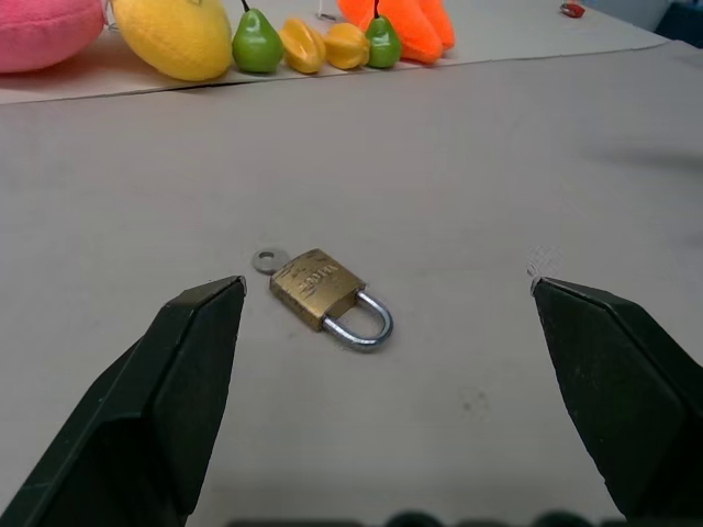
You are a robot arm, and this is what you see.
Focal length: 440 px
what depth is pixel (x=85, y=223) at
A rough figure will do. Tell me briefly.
The camera is separated from pixel (x=85, y=223) by 15 cm.
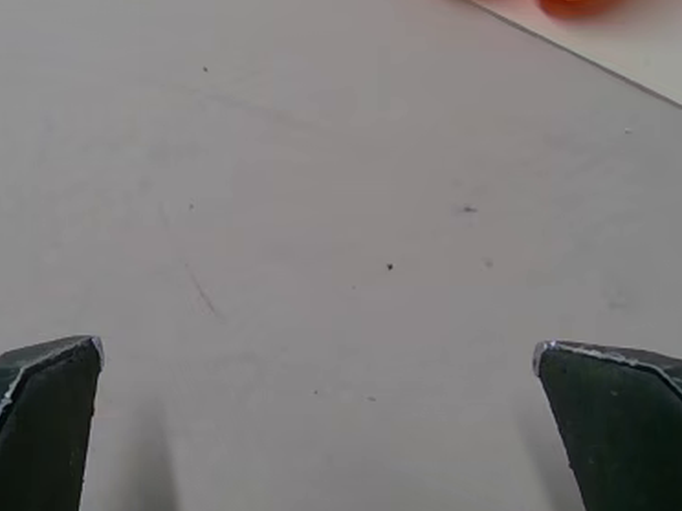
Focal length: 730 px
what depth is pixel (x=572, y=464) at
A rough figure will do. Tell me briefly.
The camera is separated from pixel (x=572, y=464) by 10 cm.
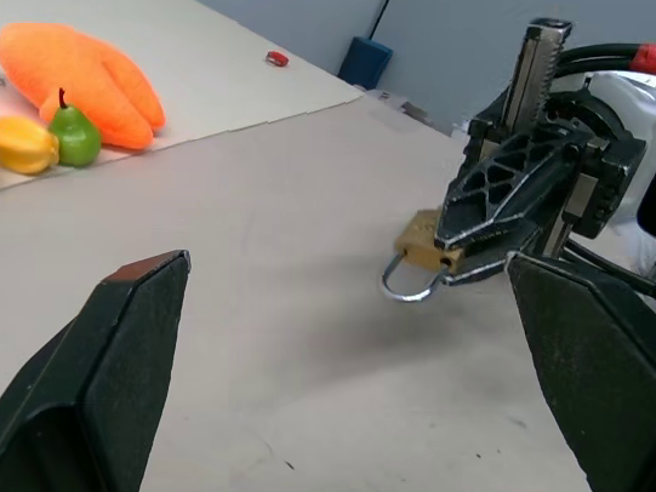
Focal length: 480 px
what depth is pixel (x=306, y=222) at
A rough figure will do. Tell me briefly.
The camera is separated from pixel (x=306, y=222) by 33 cm.
